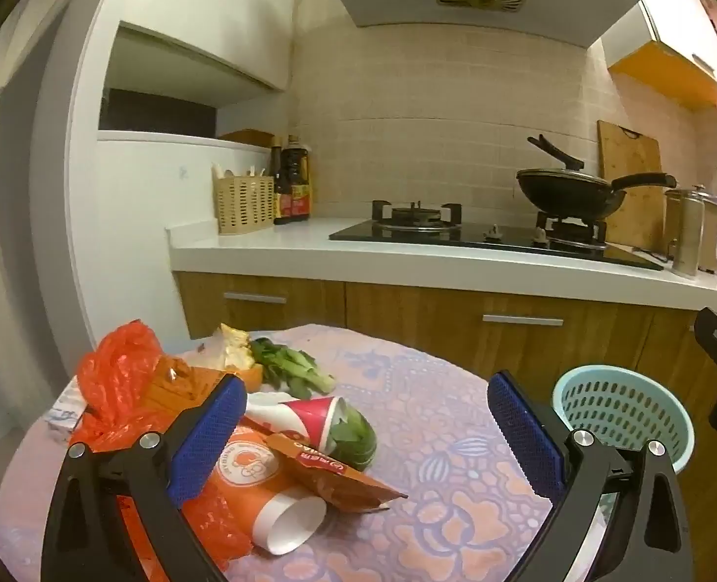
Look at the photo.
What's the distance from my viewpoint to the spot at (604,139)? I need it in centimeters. approx. 68.2 cm
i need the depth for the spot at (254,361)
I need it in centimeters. approx. 31.0 cm
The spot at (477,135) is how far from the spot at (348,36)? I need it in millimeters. approx. 604 mm
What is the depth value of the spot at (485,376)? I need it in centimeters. approx. 48.7 cm
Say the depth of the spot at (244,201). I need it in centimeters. approx. 68.7 cm
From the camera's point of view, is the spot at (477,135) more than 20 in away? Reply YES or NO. YES
